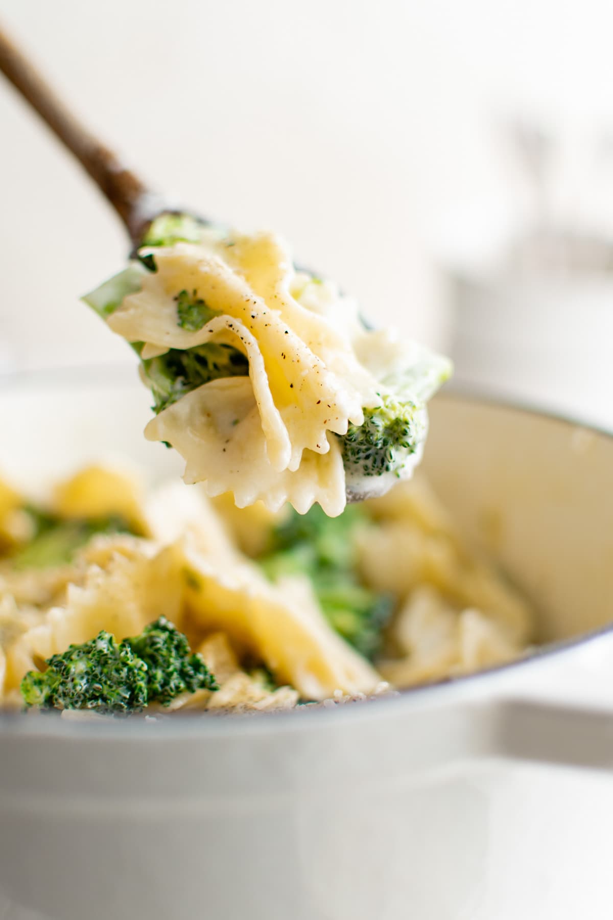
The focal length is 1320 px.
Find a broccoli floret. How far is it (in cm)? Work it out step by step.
Pixel: (120, 673)
Opposite edges: (21, 688), (203, 659)
Size in the image = √((203 - 21)² + (688 - 659)²) = 184 px
Physical size ≈ 4.0 cm
Distance from the camera = focal length · physical size / size in the image = 1320 · 4.0 / 184 = 28.7 cm
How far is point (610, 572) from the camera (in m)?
0.38
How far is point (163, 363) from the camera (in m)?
0.31
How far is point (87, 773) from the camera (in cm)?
22.4
